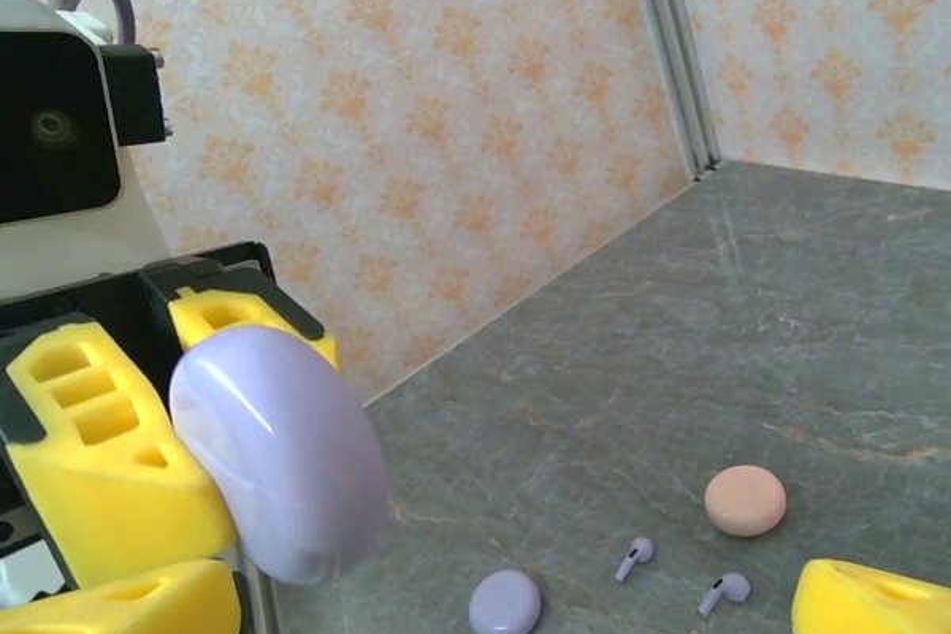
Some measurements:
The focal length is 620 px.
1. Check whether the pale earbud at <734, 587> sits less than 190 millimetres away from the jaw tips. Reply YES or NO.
NO
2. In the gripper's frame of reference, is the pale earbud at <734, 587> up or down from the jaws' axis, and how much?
down 204 millimetres
